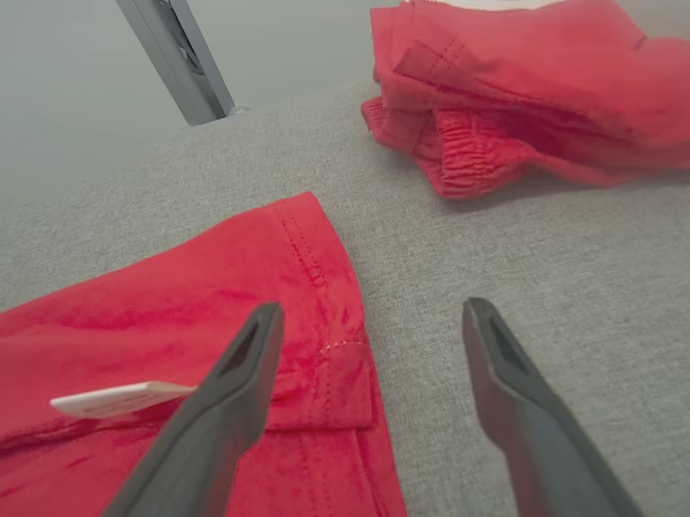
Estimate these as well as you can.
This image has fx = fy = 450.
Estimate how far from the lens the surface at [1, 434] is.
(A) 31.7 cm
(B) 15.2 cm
(B)
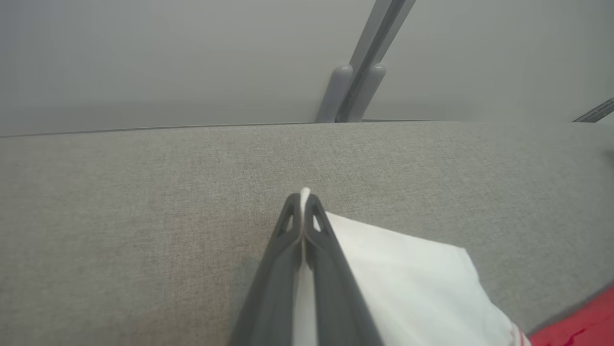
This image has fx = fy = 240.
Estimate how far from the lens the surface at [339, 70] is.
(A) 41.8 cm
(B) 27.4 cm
(A)
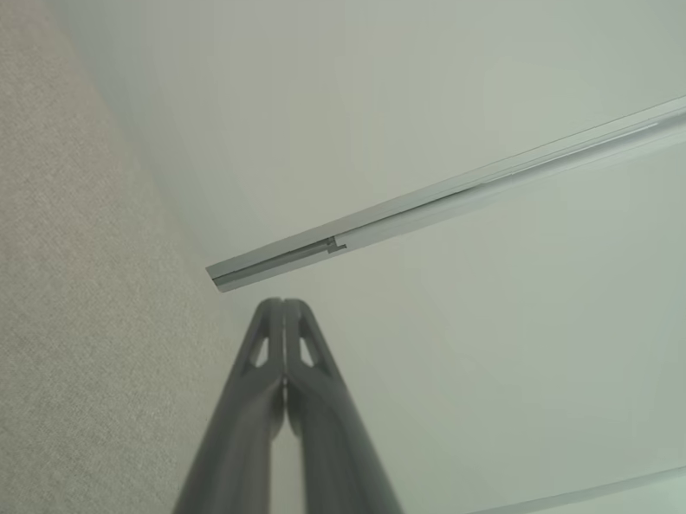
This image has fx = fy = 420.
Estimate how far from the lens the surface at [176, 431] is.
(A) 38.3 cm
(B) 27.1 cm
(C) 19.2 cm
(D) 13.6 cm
(B)
